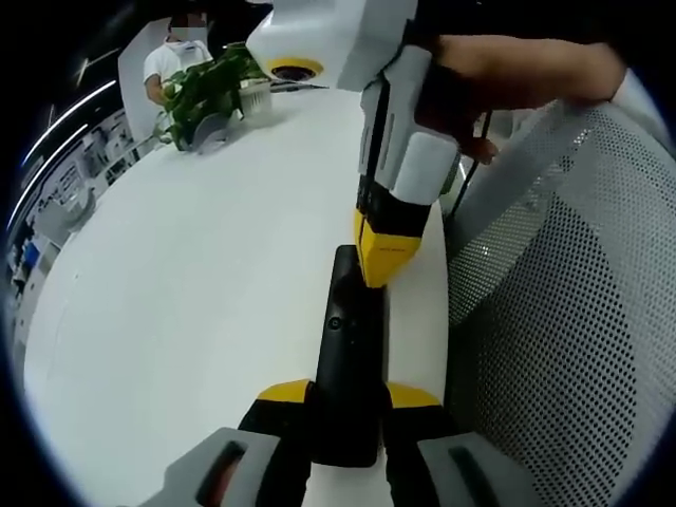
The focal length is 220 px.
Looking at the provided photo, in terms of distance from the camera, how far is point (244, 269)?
17.8 cm

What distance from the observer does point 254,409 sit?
2.76 inches

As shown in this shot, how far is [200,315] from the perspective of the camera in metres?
0.151

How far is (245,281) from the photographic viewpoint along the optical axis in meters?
0.171

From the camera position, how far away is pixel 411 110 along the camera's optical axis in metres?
0.063

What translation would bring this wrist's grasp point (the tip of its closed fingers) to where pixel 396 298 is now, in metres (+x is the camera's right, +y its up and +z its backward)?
(0.037, 0.031, -0.038)

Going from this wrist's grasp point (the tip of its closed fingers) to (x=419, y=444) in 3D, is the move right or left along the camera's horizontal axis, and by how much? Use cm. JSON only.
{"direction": "right", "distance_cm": 2.5}

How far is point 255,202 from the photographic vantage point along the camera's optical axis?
0.240m

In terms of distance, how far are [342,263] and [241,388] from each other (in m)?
0.113

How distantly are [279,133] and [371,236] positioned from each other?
0.447 meters

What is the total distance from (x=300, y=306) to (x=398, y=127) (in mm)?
130

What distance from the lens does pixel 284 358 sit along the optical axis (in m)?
0.134

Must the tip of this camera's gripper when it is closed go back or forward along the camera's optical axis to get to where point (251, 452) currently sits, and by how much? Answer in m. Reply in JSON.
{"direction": "back", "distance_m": 0.080}

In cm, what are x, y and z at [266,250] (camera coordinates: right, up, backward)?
(-7.5, 1.9, -19.1)

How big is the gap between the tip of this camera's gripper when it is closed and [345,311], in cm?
2.8

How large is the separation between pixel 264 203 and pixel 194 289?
0.127 metres

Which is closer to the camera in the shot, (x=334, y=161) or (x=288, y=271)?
(x=288, y=271)

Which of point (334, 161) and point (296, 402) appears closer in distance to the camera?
point (296, 402)

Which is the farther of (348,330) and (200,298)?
(200,298)

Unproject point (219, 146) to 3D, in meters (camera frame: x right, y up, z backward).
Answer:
(-0.310, 0.297, -0.402)

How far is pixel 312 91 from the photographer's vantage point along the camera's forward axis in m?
0.947

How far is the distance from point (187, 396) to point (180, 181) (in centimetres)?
38.9

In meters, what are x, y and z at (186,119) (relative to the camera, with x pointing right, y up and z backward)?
(-0.410, 0.381, -0.346)

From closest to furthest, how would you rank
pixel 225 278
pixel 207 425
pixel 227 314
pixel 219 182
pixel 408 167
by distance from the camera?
1. pixel 408 167
2. pixel 207 425
3. pixel 227 314
4. pixel 225 278
5. pixel 219 182

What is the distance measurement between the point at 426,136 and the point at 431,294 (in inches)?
4.82

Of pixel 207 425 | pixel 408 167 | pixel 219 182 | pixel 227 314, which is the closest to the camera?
pixel 408 167

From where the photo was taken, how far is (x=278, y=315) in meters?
0.153
